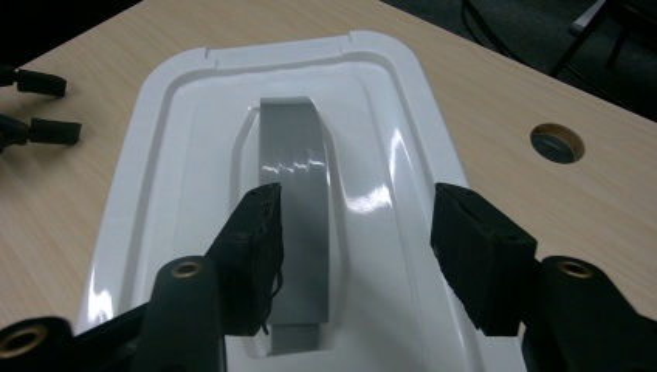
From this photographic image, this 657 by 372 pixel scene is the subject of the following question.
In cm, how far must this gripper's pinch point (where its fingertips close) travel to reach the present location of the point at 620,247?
28.3

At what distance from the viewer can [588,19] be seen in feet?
4.294

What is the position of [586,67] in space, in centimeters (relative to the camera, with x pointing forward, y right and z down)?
(122.4, 94.7, -43.3)

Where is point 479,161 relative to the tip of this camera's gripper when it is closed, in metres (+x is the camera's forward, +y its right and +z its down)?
(0.207, 0.135, -0.029)

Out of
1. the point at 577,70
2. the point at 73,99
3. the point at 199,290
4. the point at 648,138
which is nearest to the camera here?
the point at 199,290

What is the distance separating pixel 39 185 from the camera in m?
0.330

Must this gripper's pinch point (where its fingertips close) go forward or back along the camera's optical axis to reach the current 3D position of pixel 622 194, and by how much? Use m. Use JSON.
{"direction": "forward", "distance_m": 0.183}

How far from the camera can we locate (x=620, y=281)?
259 millimetres

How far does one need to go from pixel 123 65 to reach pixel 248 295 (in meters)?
0.451

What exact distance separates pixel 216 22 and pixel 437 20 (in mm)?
1255

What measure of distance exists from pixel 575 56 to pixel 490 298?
5.152 ft

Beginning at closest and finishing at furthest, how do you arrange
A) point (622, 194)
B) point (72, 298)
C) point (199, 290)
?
1. point (199, 290)
2. point (72, 298)
3. point (622, 194)

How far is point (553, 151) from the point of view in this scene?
0.334 meters

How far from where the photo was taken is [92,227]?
30.4 centimetres

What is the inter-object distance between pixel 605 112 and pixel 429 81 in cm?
17.8

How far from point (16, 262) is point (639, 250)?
1.712ft

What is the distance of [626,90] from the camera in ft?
3.809

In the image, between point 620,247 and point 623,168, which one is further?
point 623,168

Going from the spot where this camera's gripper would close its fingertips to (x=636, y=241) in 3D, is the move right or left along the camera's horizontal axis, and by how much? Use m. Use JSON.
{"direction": "right", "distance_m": 0.244}

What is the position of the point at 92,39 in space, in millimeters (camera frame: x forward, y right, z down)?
(447, -316, -196)

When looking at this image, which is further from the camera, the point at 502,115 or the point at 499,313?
the point at 502,115

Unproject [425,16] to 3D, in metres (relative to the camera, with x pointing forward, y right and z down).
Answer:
(1.449, 0.421, -0.733)

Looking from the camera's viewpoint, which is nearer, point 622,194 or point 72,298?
point 72,298

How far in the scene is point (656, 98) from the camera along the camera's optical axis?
1.136 m

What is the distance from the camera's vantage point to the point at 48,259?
290 millimetres

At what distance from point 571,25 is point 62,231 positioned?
1.783 metres

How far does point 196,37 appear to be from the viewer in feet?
1.432
